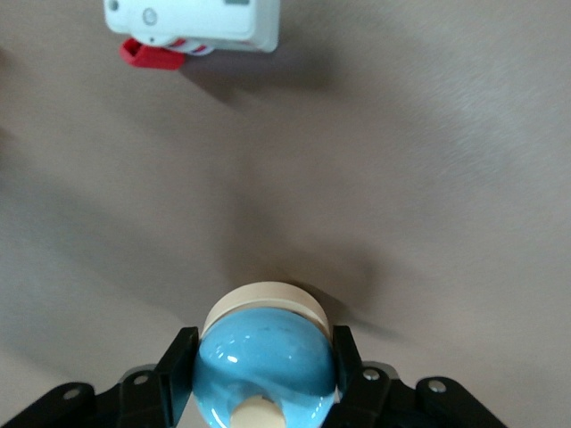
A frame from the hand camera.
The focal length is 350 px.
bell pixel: (266,356)
